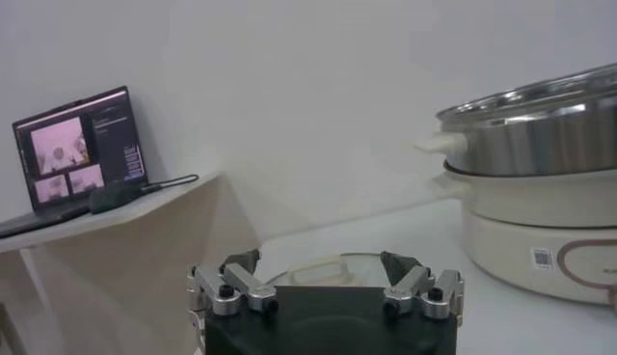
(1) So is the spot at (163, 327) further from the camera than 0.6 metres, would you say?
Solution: yep
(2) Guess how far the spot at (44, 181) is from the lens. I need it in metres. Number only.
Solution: 0.846
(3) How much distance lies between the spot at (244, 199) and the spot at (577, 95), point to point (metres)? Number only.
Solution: 0.688
